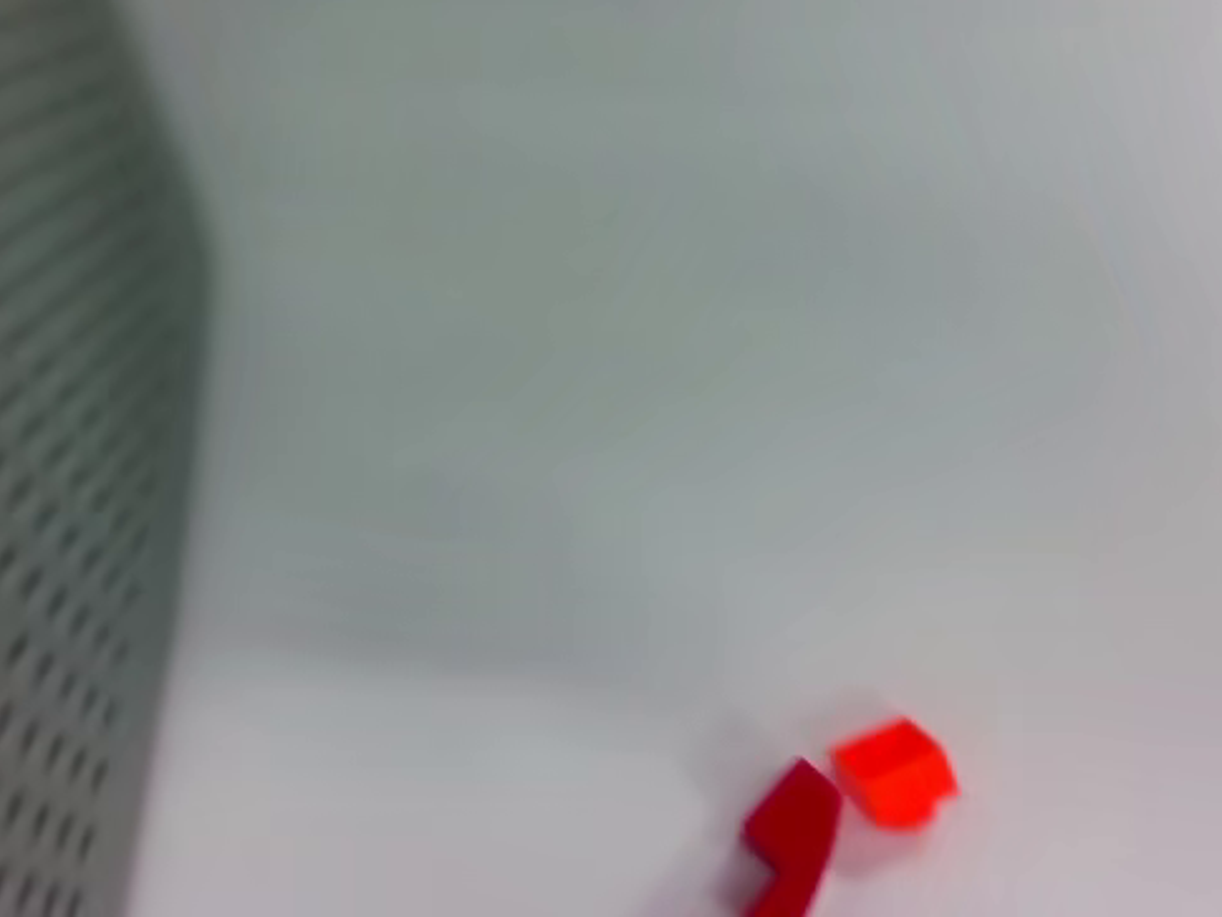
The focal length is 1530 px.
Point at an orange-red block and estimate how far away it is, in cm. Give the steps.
Position in the image: (895, 771)
Edge pixels: (853, 800), (945, 753)
Apparent size = sqrt((945 - 853)**2 + (800 - 753)**2) = 103 px
Actual size ~ 1.7 cm
Depth = focal length * actual size / apparent size = 1530 * 1.7 / 103 = 25.3 cm
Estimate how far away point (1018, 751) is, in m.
0.273
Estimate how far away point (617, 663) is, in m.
0.290
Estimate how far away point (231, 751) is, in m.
0.293
